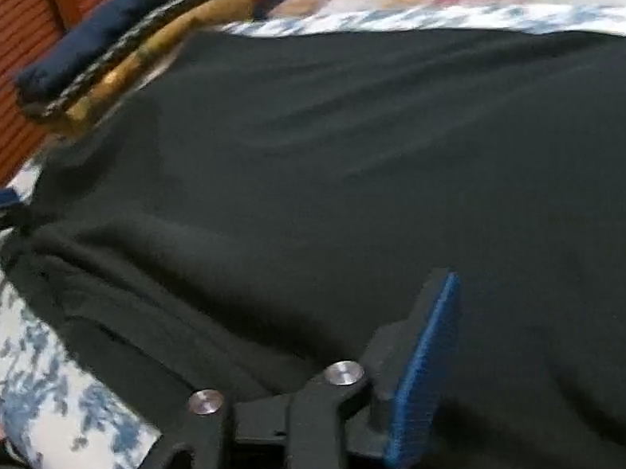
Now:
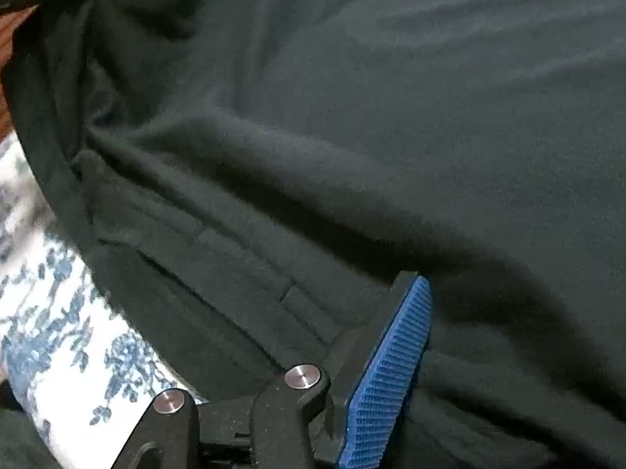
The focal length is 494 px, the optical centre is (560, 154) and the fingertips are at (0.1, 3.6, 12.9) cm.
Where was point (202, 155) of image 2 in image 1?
[135, 248]
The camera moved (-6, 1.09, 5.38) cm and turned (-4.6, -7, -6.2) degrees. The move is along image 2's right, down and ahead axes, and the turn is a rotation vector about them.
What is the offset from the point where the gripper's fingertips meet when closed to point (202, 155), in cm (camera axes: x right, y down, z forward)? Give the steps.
Same point in image 1: (135, 248)
Lens distortion: too large to triangulate
Depth ≈ 16.6 cm
Right of the camera ≈ -14.9 cm
Down from the camera ≈ 0.1 cm
Offset = (right, down, depth) - fingertips = (-14.9, 0.1, 16.6) - (0.1, 3.6, 12.9) = (-15.0, -3.5, 3.7) cm
Between the fingers? no
